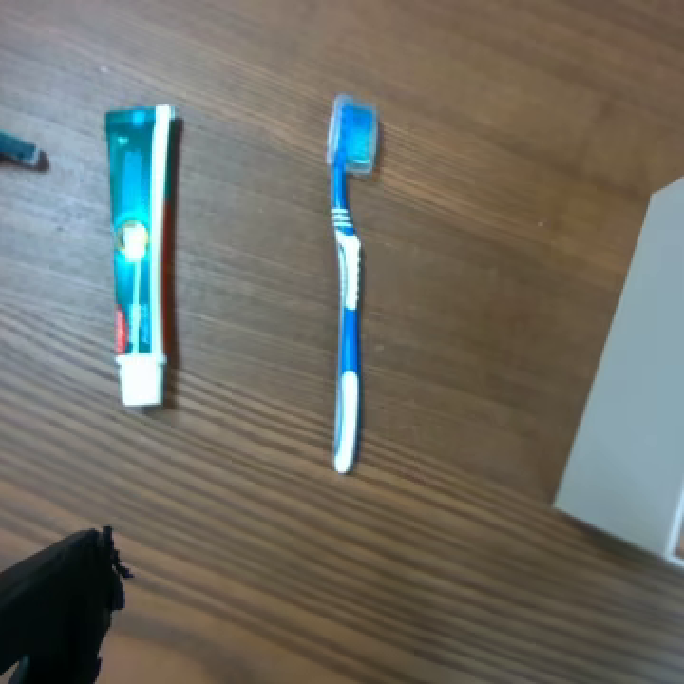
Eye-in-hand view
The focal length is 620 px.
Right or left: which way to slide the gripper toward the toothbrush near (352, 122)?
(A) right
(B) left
B
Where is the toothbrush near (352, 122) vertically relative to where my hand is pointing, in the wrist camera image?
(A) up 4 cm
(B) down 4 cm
A
